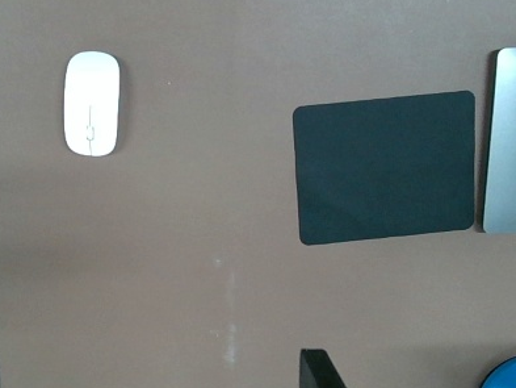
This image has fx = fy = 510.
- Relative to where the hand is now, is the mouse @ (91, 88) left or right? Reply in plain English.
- The mouse @ (91, 88) lies to the gripper's left.
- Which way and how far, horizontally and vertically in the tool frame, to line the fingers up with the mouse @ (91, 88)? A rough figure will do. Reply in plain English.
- To center the mouse @ (91, 88) on the tool axis, the gripper moves 0.09 meters to the left and 0.11 meters up.
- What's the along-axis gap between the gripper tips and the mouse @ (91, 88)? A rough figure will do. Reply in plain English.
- For the fingertips to be even with the mouse @ (91, 88), the arm must advance 0.39 meters.
